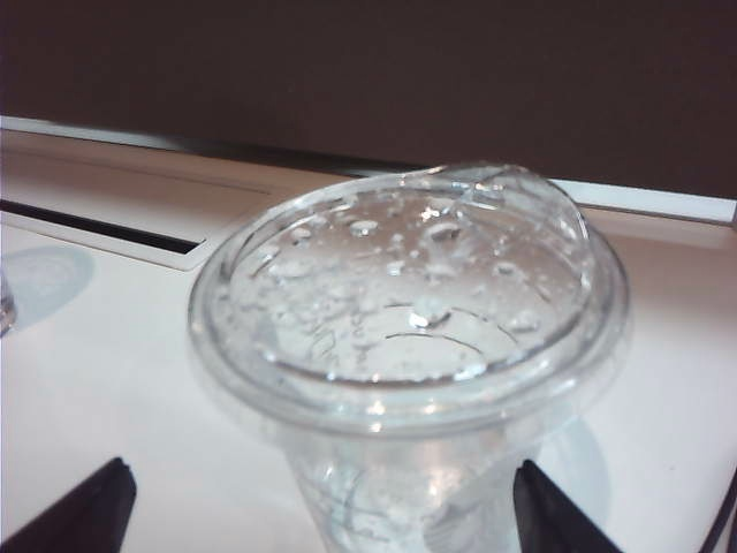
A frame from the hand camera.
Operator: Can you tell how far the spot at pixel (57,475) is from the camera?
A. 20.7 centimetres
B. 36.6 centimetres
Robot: A.
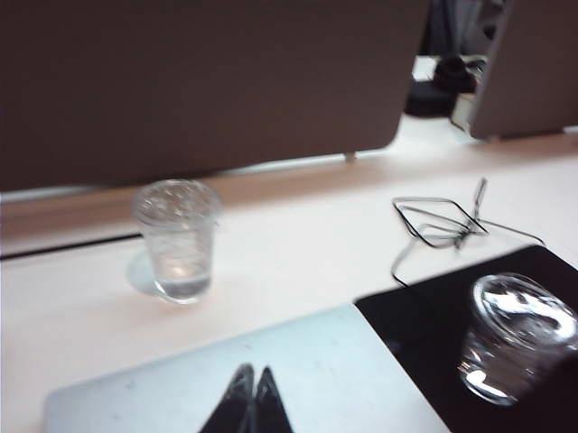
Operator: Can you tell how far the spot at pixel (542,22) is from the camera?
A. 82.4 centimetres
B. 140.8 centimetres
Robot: A.
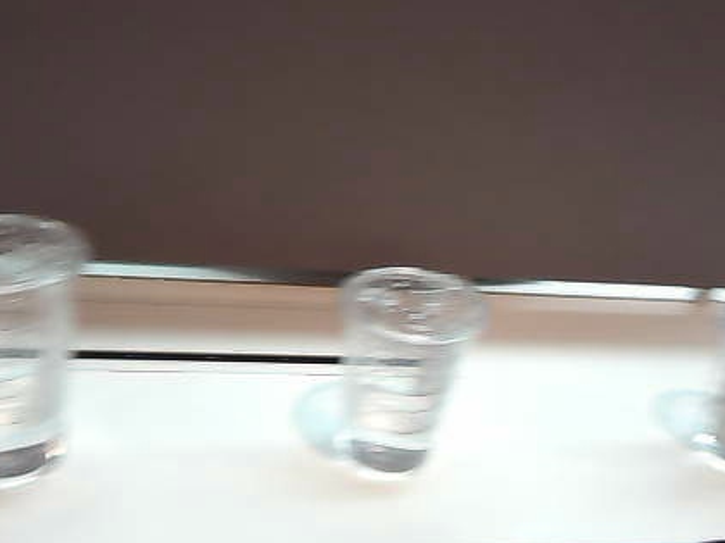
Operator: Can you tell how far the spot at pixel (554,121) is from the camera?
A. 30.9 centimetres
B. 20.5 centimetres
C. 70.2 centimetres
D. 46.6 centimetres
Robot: C.
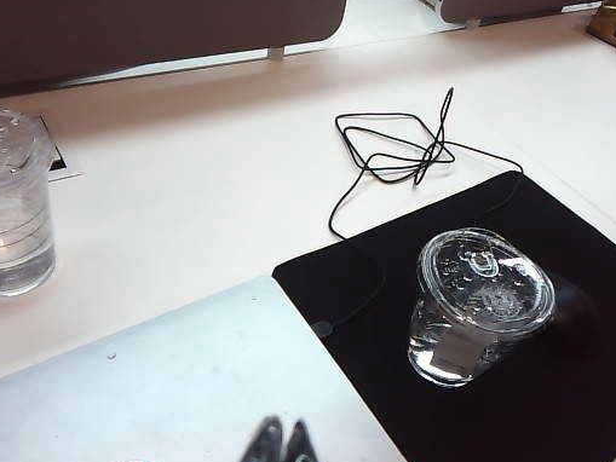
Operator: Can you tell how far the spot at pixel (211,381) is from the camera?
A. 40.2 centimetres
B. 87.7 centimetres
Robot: A.
